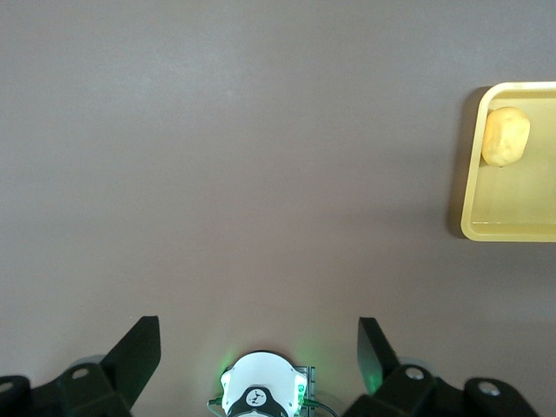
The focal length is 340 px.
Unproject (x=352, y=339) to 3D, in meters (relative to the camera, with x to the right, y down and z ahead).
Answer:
(0.147, 0.260, 0.687)

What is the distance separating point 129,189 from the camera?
2.078ft

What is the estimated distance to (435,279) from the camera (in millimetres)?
634

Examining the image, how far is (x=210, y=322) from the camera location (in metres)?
0.704

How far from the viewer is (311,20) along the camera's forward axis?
52.6 cm

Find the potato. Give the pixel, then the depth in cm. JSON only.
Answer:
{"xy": [506, 137], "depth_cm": 51.8}

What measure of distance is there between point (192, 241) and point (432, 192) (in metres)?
0.452

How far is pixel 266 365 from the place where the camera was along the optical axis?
0.686m

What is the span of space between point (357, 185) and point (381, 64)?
0.657ft

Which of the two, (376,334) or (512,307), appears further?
(512,307)

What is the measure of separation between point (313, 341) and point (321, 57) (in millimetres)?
541

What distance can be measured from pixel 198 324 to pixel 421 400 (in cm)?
67.6

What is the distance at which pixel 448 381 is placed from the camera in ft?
2.284

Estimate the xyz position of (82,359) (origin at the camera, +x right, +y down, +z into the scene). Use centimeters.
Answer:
(-44.9, 33.4, 75.8)

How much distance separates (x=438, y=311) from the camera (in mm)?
652

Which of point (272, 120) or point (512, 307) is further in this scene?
point (512, 307)

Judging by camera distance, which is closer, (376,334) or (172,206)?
(376,334)

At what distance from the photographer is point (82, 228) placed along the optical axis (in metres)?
0.666
